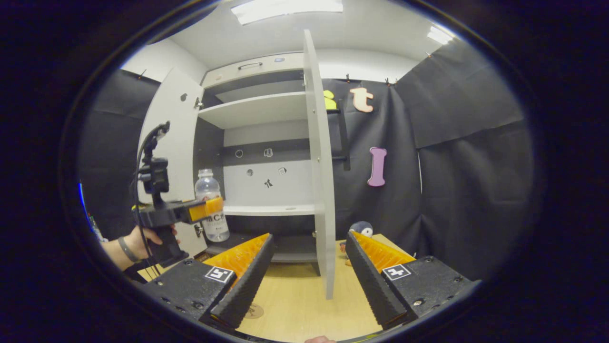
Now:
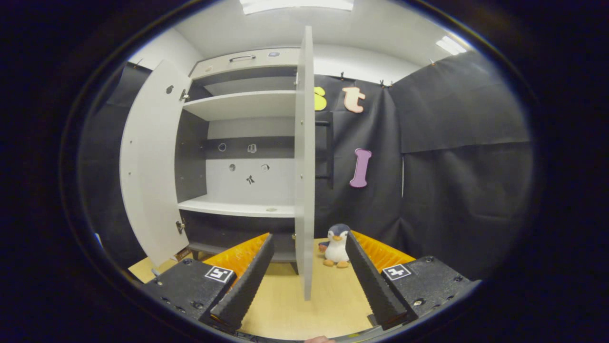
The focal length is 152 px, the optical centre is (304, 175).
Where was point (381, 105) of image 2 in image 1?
[389, 103]
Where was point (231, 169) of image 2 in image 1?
[249, 174]
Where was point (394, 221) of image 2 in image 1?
[416, 218]
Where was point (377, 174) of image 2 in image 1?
[394, 172]
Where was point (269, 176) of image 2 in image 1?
[287, 178]
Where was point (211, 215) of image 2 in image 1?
[230, 220]
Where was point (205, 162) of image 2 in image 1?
[223, 168]
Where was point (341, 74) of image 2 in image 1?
[347, 76]
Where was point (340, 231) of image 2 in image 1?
[361, 228]
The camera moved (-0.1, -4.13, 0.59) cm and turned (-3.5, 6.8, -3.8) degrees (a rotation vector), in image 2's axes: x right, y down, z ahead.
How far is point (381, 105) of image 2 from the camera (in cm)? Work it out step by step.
Match in image 1: (389, 103)
Lens distortion: too large to triangulate
Depth by eye ≈ 97.7 cm
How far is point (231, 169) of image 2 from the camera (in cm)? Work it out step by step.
Match in image 1: (249, 174)
Lens distortion: too large to triangulate
Depth by eye ≈ 73.8 cm
